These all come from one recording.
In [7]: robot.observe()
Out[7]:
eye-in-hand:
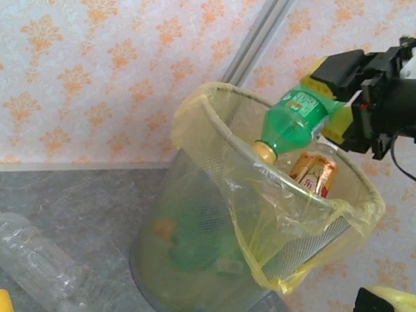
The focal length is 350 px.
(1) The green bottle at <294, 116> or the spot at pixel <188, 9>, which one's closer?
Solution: The green bottle at <294, 116>.
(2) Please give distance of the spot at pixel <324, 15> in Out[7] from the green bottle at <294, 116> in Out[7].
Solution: About 0.390 m.
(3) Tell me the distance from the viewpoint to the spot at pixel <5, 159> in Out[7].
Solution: About 0.577 m.
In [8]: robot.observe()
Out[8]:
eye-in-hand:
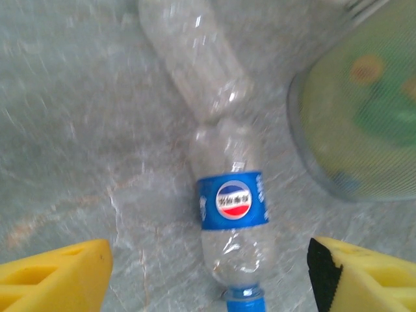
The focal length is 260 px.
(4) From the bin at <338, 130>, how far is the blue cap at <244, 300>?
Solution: About 0.195 m.
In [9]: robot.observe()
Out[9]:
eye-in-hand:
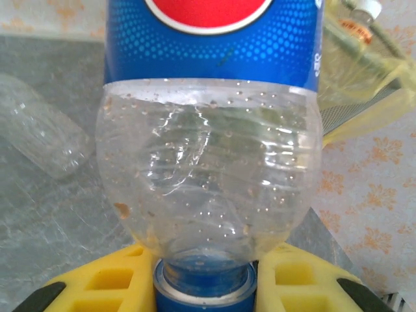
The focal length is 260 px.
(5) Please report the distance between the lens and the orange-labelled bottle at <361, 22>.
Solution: About 0.328 m.
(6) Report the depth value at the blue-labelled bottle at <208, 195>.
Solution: About 0.060 m.
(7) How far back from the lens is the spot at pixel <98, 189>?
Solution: About 0.324 m.
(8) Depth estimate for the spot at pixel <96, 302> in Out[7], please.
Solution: About 0.440 m.
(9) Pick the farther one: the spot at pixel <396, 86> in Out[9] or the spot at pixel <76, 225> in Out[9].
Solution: The spot at pixel <76, 225> in Out[9].
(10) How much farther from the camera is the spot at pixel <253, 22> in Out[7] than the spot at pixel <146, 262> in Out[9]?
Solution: 0.674 m.
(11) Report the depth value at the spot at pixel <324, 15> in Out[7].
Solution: About 0.685 m.
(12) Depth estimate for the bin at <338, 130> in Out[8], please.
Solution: About 0.273 m.
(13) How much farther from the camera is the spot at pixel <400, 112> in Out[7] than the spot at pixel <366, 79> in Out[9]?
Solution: 0.159 m.
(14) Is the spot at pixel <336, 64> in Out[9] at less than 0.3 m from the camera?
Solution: Yes.
